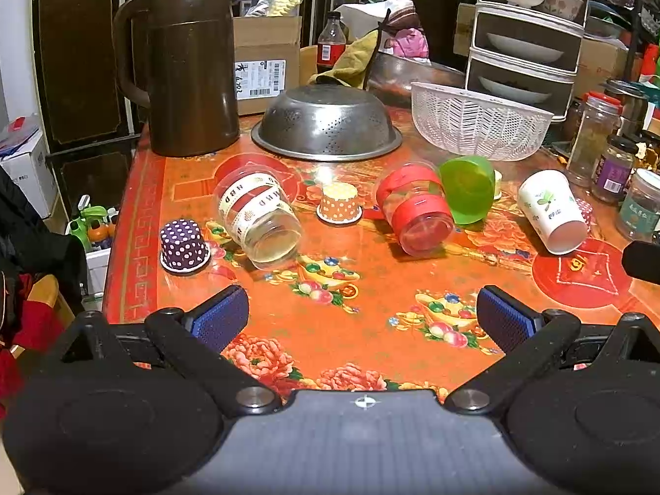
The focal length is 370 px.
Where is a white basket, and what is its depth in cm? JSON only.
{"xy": [464, 122], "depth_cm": 49.3}
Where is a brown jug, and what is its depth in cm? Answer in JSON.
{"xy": [189, 22], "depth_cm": 42.4}
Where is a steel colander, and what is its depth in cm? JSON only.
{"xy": [311, 122], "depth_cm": 52.6}
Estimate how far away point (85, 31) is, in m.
0.751
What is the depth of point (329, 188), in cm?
38.7
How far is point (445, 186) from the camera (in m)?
0.390
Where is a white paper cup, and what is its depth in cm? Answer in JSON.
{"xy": [545, 199], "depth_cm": 36.1}
